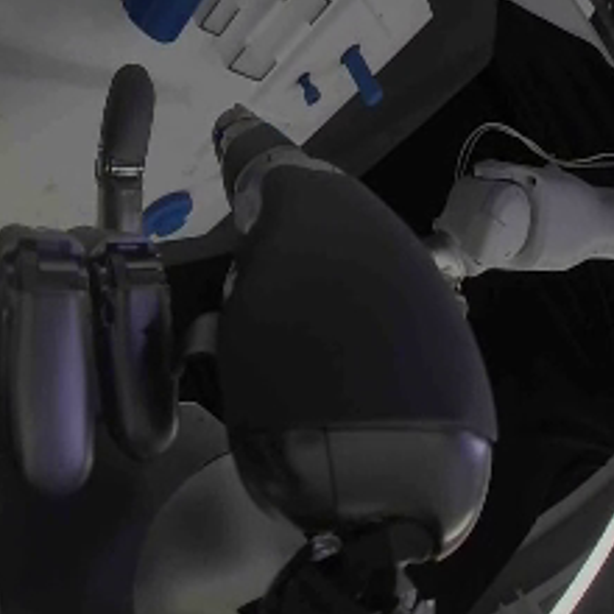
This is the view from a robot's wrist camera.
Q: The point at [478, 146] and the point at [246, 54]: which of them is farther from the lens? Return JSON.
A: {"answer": "point at [478, 146]"}
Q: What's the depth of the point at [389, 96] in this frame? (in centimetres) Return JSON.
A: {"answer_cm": 47.6}
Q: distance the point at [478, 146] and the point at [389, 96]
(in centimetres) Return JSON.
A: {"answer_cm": 83.6}
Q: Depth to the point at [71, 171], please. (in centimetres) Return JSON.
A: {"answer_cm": 19.8}
